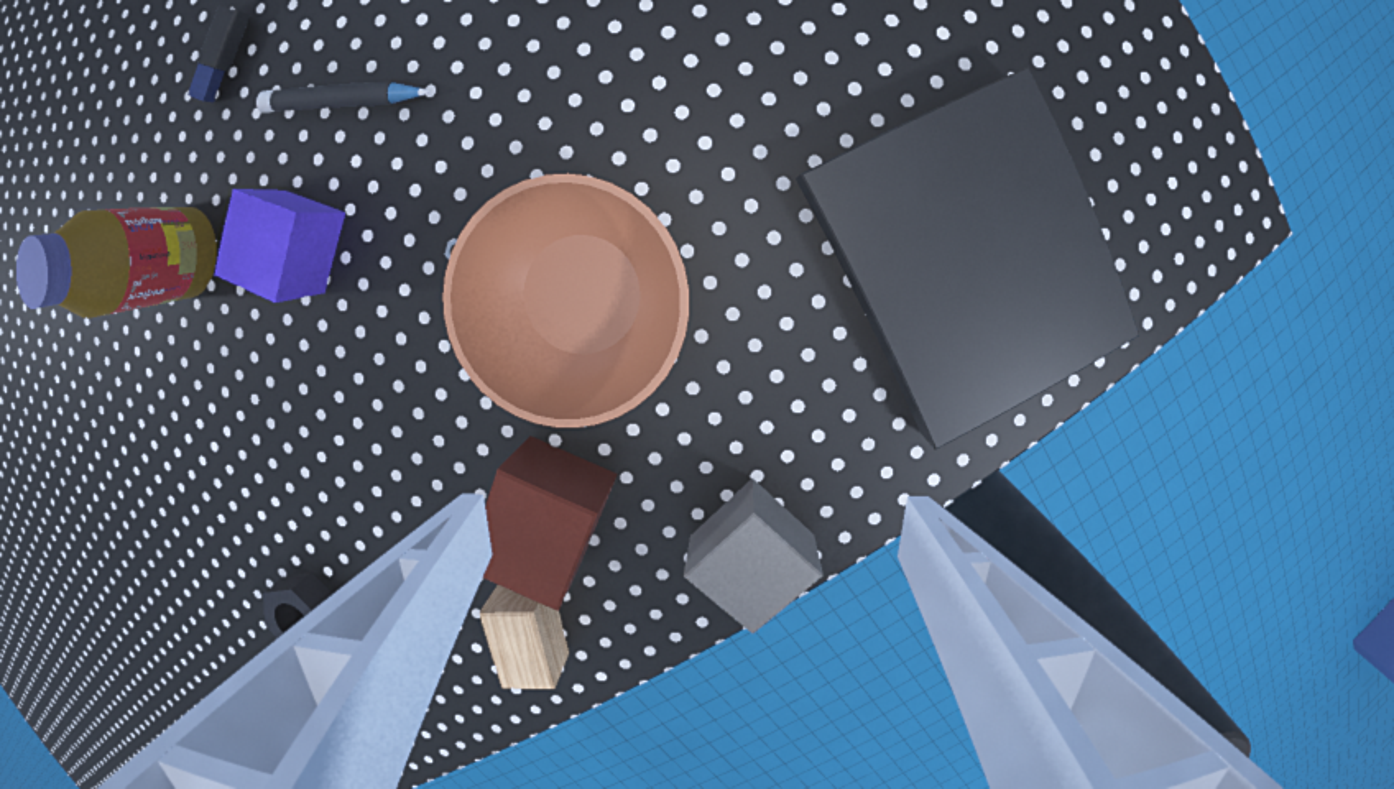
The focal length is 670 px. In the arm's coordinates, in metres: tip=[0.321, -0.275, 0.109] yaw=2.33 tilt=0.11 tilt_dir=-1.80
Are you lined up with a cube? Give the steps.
Cube: at (278, 244)
Where the gripper would land: (721, 356)
Gap right in the image ≈ -0.175 m
Gap up in the image ≈ 0.053 m
Image right, in the arm's axes = (cos(yaw), sin(yaw)) = (cos(2.33), sin(2.33)) = (-0.688, 0.725)
Image up, in the arm's axes = (-sin(yaw), cos(yaw)) = (-0.725, -0.688)
Move = gap right · image right + gap up · image up = -0.175 · (-0.688, 0.725) + 0.053 · (-0.725, -0.688) = (0.082, -0.163) m
Target = tip + move = (0.321, -0.275) + (0.082, -0.163) = (0.403, -0.438) m
Distance to move = √(0.082² + (-0.163)²) = 0.182 m
Lined up (within 0.02 m)? 0.182 ≥ 0.02, so no
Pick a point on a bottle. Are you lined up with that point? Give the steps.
Bottle: at (119, 260)
Where the gripper would land: (721, 356)
Gap right in the image ≈ -0.249 m
Gap up in the image ≈ 0.054 m
Image right, in the arm's axes = (cos(yaw), sin(yaw)) = (cos(2.33), sin(2.33)) = (-0.688, 0.725)
Image up, in the arm's axes = (-sin(yaw), cos(yaw)) = (-0.725, -0.688)
Move = gap right · image right + gap up · image up = -0.249 · (-0.688, 0.725) + 0.054 · (-0.725, -0.688) = (0.132, -0.218) m
Target = tip + move = (0.321, -0.275) + (0.132, -0.218) = (0.453, -0.493) m
Distance to move = √(0.132² + (-0.218)²) = 0.255 m
Lined up (within 0.02 m)? 0.255 ≥ 0.02, so no
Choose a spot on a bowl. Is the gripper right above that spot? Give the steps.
Bowl: at (566, 299)
Where the gripper would land: (721, 356)
Gap right in the image ≈ -0.061 m
Gap up in the image ≈ 0.024 m
Image right, in the arm's axes = (cos(yaw), sin(yaw)) = (cos(2.33), sin(2.33)) = (-0.688, 0.725)
Image up, in the arm's axes = (-sin(yaw), cos(yaw)) = (-0.725, -0.688)
Move = gap right · image right + gap up · image up = -0.061 · (-0.688, 0.725) + 0.024 · (-0.725, -0.688) = (0.025, -0.061) m
Target = tip + move = (0.321, -0.275) + (0.025, -0.061) = (0.346, -0.336) m
Distance to move = √(0.025² + (-0.061)²) = 0.066 m
Lined up (within 0.02 m)? 0.066 ≥ 0.02, so no
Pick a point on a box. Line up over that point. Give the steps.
Box: at (973, 255)
Where the gripper would land: (721, 356)
Gap right in the image ≈ 0.093 m
Gap up in the image ≈ 0.044 m
Image right, in the arm's axes = (cos(yaw), sin(yaw)) = (cos(2.33), sin(2.33)) = (-0.688, 0.725)
Image up, in the arm's axes = (-sin(yaw), cos(yaw)) = (-0.725, -0.688)
Move = gap right · image right + gap up · image up = 0.093 · (-0.688, 0.725) + 0.044 · (-0.725, -0.688) = (-0.096, 0.037) m
Target = tip + move = (0.321, -0.275) + (-0.096, 0.037) = (0.225, -0.238) m
Distance to move = √((-0.096)² + 0.037²) = 0.103 m
Lined up before the move (within 0.02 m)? 0.103 ≥ 0.02, so no
